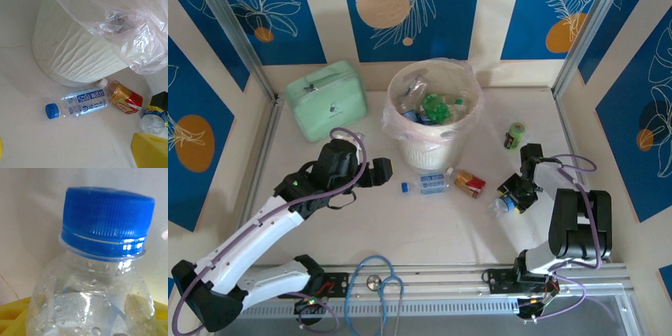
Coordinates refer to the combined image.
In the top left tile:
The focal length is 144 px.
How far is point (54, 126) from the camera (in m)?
0.329
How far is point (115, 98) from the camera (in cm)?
37.7
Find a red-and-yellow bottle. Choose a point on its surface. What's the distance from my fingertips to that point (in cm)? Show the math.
Where the fingertips would meet: pixel (66, 140), depth ≈ 9.4 cm
Red-and-yellow bottle: pixel (126, 98), depth ≈ 37.3 cm
Ahead = object depth − fingertip depth = 37.3 − 9.4 = 27.9 cm
Right of the fingertips ≈ 16.0 cm
Down from the fingertips ≈ -0.5 cm
Total distance = √(ahead² + right² + down²) = √(27.9² + 16.0² + (-0.5)²) = 32.2 cm
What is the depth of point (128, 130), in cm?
41.1
